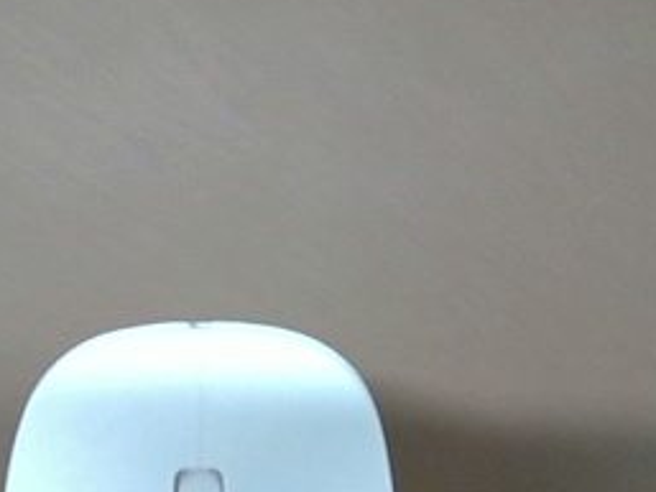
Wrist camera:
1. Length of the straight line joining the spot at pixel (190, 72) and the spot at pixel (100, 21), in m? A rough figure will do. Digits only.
0.02
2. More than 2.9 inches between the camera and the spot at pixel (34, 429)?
Yes
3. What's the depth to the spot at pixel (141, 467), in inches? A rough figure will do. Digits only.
5
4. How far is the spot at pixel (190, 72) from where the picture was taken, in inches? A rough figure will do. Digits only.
9
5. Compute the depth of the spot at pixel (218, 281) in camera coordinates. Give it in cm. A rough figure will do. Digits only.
22
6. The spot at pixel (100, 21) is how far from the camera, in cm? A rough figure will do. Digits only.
22
